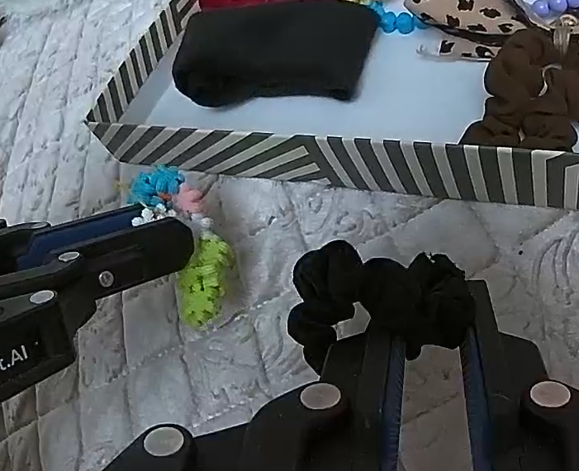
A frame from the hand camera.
The depth of the surface at (398,12) is 25.8 cm.
Seen from the camera, the surface at (525,242) lies at a depth of 16.9 cm.
The surface at (344,29) lies at roughly 23.4 cm from the camera.
The surface at (193,65) appears at a camera distance of 24.7 cm.
The distance from the surface at (209,92) to the surface at (193,65) is 1.7 cm.
The depth of the surface at (209,92) is 25.7 cm.
From the camera's viewpoint, the closer of the surface at (502,135) and the surface at (78,394) is the surface at (502,135).
